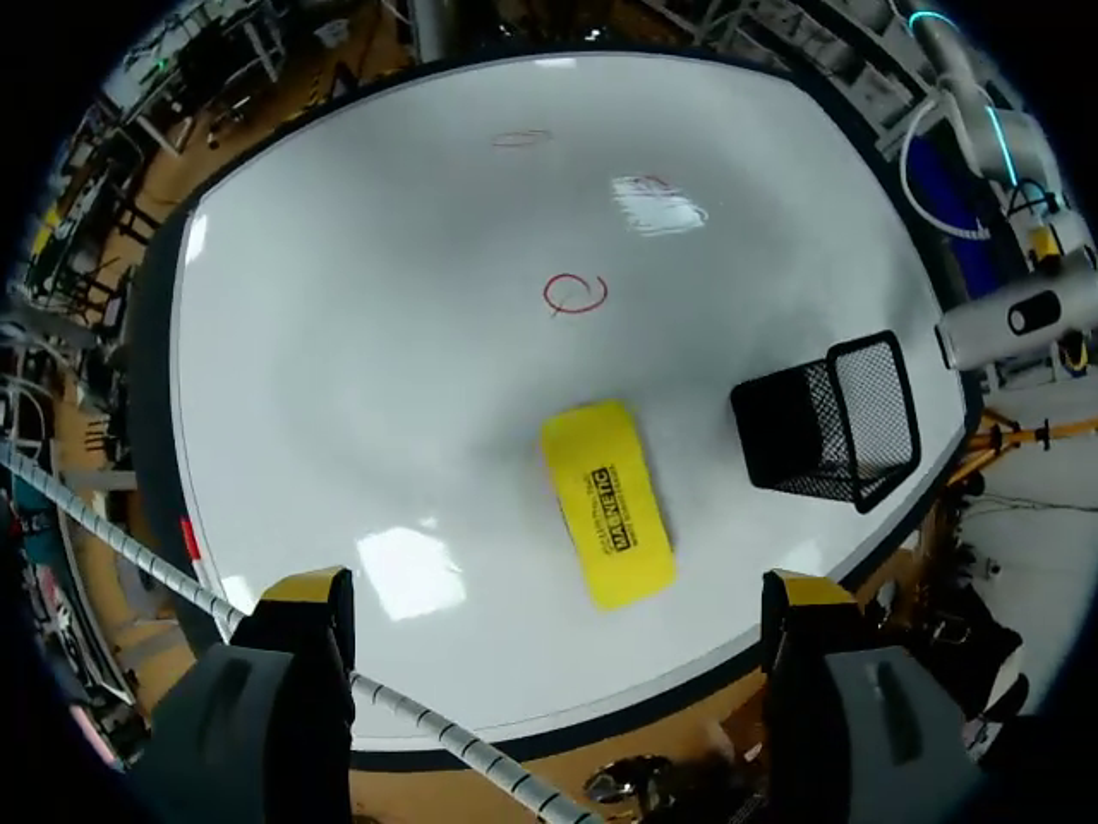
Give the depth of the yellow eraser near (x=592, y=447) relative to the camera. 187 mm
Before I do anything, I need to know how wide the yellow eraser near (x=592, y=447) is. 49 mm
